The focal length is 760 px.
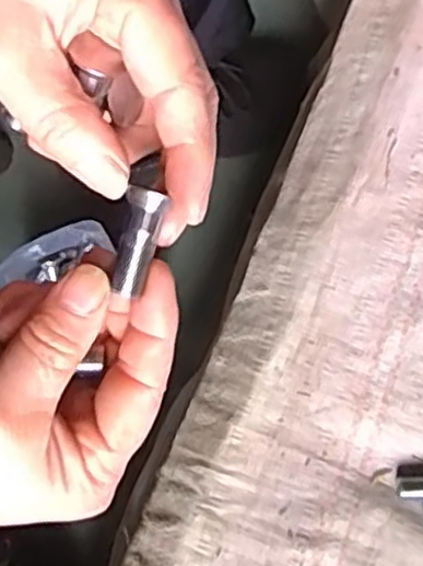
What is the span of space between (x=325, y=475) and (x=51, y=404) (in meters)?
0.206

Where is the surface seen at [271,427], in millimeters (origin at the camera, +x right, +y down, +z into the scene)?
(31, 74, 395)

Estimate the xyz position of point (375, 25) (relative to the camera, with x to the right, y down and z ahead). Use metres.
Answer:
(0.092, -0.144, 0.434)

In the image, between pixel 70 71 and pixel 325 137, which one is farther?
pixel 325 137

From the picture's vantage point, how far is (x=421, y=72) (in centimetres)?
42.5

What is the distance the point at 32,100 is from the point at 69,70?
0.048 ft

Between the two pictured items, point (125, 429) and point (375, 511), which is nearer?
point (125, 429)

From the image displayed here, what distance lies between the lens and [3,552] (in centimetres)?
59.6

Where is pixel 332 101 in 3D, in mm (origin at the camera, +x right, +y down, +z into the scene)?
(68, -102, 433)

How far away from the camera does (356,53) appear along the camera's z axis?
43.4cm

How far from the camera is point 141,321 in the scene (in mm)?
245

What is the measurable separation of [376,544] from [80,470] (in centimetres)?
21.2

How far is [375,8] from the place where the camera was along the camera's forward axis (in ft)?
1.431

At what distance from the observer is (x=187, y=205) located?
8.93 inches

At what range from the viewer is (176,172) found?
22.5 centimetres

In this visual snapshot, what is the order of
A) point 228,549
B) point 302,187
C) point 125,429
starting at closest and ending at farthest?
1. point 125,429
2. point 228,549
3. point 302,187

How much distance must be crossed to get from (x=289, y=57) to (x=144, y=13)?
522 millimetres

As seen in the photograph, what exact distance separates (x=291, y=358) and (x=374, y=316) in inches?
1.96

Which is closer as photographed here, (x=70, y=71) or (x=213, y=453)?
(x=70, y=71)

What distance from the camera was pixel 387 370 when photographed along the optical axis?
404 mm

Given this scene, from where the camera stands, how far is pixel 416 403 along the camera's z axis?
40.2 centimetres

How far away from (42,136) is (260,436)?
0.732 ft

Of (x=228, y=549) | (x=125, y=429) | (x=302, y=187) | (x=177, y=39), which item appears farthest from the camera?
(x=302, y=187)
